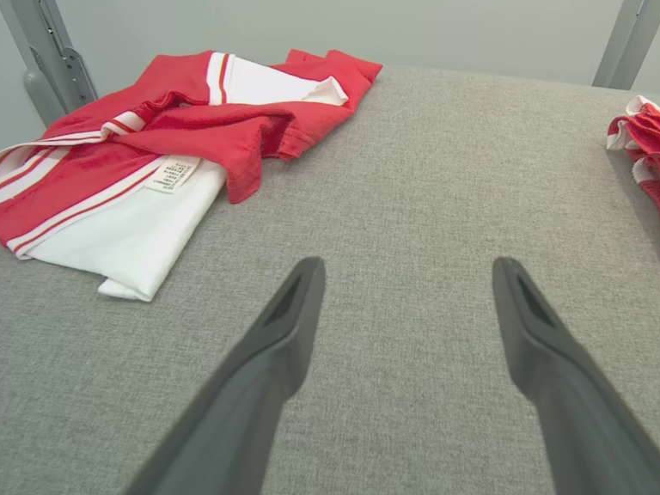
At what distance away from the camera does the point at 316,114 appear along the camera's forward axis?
0.30 meters

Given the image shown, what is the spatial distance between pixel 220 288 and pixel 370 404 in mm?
101

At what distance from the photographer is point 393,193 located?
0.28m

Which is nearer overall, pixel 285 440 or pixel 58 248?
pixel 285 440

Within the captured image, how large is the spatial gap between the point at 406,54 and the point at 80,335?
68.9cm

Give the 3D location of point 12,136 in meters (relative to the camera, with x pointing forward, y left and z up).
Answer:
(0.710, 0.488, 0.173)

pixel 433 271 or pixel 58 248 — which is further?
pixel 58 248

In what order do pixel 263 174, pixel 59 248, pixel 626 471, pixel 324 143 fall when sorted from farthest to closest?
pixel 324 143 > pixel 263 174 > pixel 59 248 > pixel 626 471

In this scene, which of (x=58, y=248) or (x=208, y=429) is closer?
(x=208, y=429)

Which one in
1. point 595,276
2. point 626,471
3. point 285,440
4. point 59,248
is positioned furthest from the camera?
point 59,248

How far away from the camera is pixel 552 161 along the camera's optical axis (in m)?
0.29

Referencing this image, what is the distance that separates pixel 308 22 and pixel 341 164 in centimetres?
54.2

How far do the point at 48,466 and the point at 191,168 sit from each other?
17.4cm

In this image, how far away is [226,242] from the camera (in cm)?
25.5

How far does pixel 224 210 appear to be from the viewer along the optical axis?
0.27 meters

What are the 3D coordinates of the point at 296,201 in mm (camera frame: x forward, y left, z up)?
(276, 21, 30)

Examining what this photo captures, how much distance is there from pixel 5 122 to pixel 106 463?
70.1cm

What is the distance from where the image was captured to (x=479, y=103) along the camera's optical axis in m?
0.37

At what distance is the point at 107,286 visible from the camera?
231 mm

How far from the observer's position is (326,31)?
0.73 meters

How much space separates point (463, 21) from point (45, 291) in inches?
27.54

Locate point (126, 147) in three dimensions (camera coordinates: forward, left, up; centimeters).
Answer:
(31.4, 14.0, 7.0)

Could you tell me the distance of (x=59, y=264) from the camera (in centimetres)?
25.2
